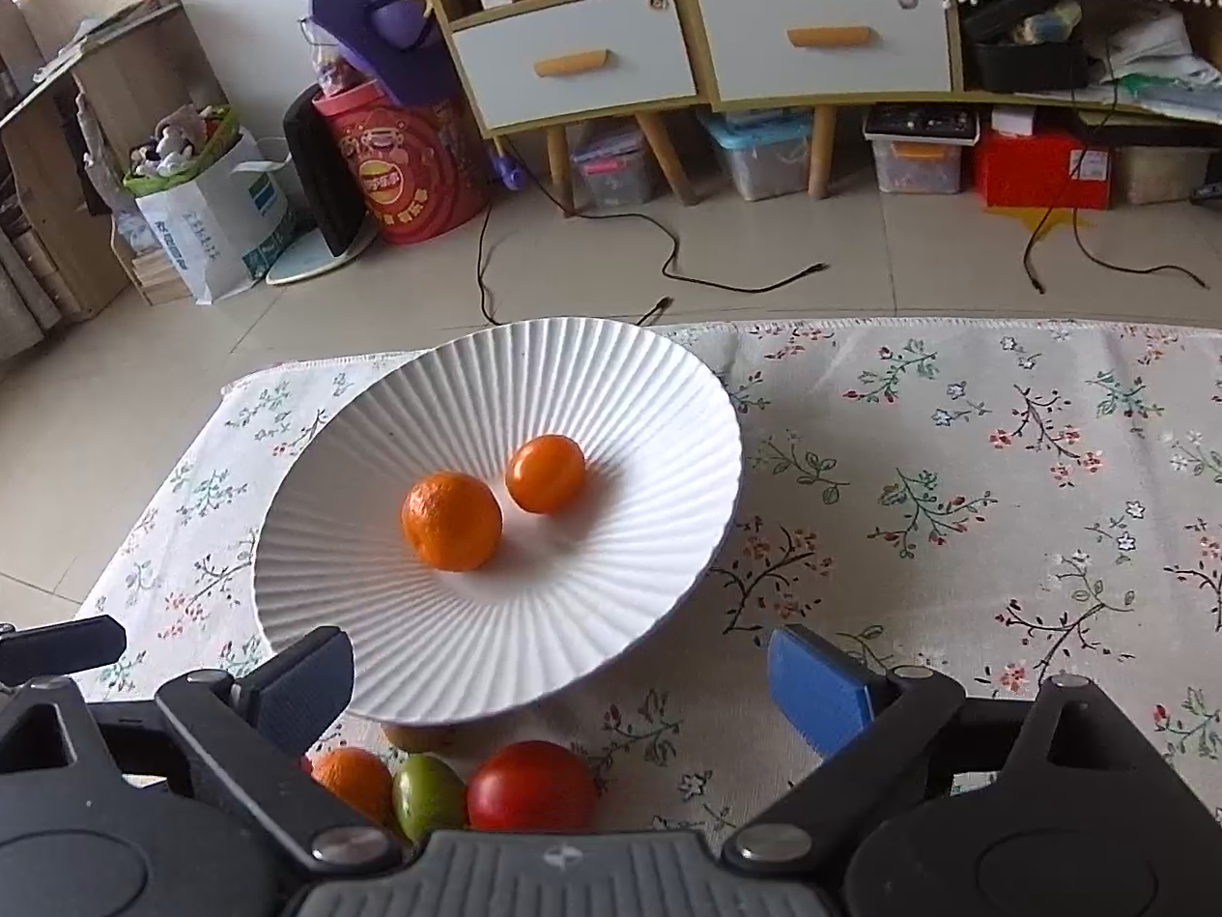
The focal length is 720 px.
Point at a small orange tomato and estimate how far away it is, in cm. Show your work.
Location: (547, 471)
Opposite edges: (516, 503), (576, 443)
Size in pixels = √((576 − 516)² + (503 − 443)²) = 85 px
Actual size ≈ 3.4 cm
Depth = focal length × actual size ÷ size in pixels = 720 × 3.4 ÷ 85 = 28.8 cm
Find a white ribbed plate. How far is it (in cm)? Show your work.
Location: (568, 588)
Opposite edges: (270, 645), (725, 390)
Size in pixels = √((725 − 270)² + (645 − 390)²) = 522 px
Actual size ≈ 20.2 cm
Depth = focal length × actual size ÷ size in pixels = 720 × 20.2 ÷ 522 = 27.9 cm
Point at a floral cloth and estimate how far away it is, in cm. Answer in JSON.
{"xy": [1003, 505], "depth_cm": 24.8}
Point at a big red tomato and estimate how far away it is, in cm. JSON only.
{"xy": [536, 785], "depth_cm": 20.1}
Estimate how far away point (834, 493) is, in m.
0.278
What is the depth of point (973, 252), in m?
0.868
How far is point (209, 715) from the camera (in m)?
0.077
